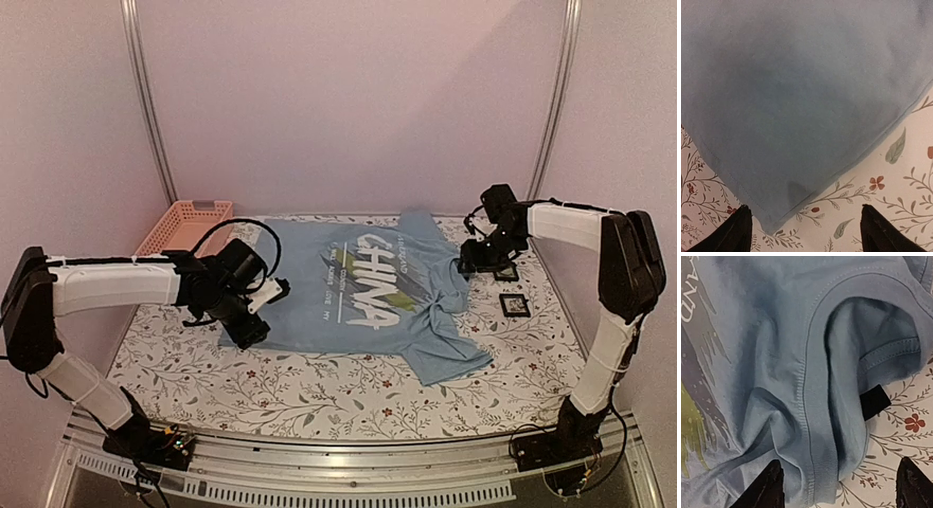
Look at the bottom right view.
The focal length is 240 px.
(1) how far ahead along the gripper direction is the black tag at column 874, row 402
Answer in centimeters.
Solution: 6.6 centimeters
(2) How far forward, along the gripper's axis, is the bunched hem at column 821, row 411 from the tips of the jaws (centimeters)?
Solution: 5.9 centimeters
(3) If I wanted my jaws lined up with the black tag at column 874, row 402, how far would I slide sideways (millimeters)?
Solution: right by 25 millimeters
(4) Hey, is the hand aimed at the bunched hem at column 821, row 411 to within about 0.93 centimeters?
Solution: nope
